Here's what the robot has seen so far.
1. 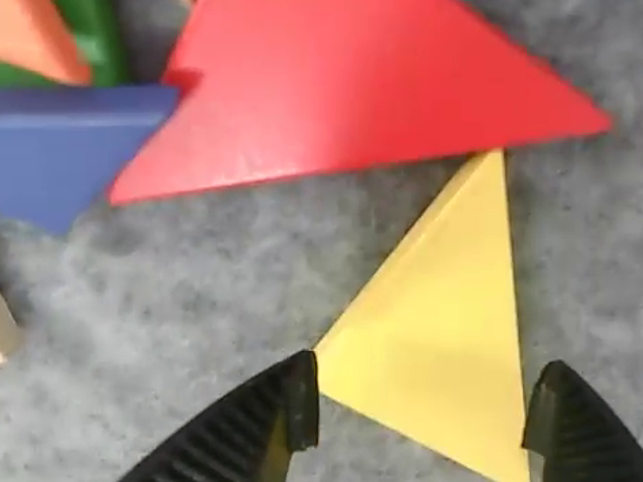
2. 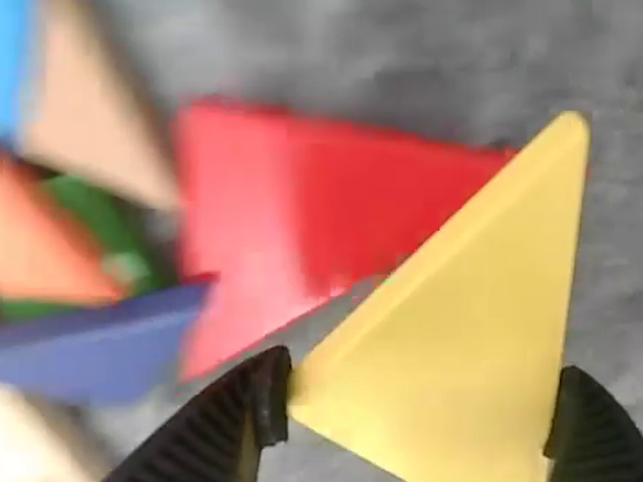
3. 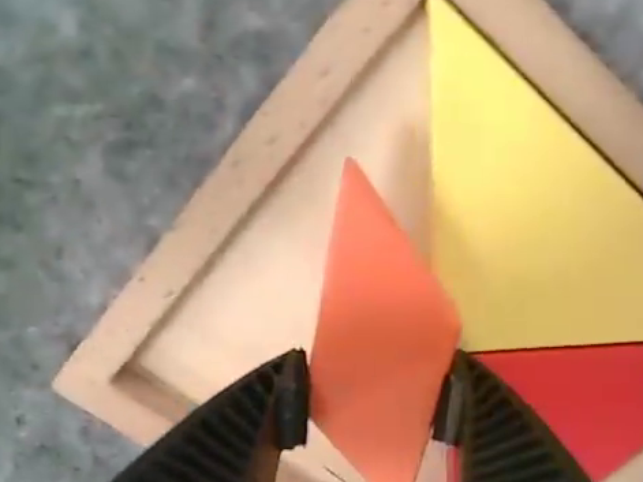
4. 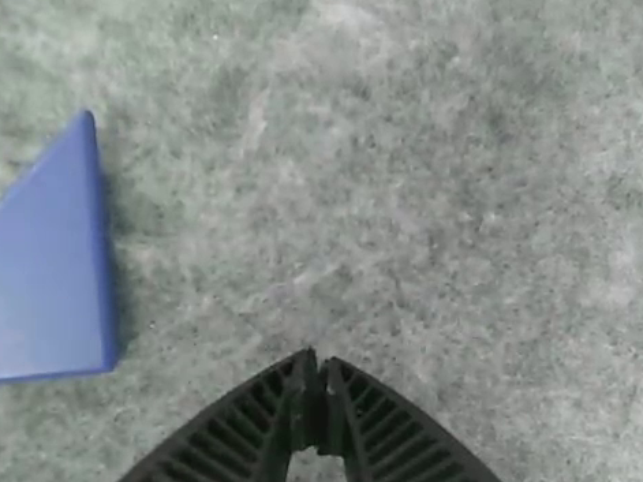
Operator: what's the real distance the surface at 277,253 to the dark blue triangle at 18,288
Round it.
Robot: roughly 5 cm
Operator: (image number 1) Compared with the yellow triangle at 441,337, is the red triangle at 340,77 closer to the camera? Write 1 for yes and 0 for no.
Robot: 1
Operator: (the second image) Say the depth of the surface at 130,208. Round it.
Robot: roughly 14 cm
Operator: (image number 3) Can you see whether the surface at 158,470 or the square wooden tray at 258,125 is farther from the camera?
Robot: the square wooden tray at 258,125
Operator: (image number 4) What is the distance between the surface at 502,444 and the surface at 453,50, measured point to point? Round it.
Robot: roughly 9 cm
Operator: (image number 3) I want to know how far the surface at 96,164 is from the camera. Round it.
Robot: roughly 13 cm
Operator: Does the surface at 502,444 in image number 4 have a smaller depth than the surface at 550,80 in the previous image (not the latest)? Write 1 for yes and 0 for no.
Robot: 0
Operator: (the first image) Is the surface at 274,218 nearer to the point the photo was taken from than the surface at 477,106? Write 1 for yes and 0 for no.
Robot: 0
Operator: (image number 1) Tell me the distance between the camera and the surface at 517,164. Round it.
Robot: roughly 12 cm
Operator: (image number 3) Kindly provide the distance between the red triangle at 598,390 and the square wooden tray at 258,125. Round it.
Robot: roughly 9 cm
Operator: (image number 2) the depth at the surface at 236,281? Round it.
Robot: roughly 13 cm
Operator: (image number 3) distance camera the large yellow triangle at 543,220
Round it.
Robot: roughly 12 cm
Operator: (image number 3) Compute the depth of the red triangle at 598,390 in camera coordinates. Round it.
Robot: roughly 13 cm
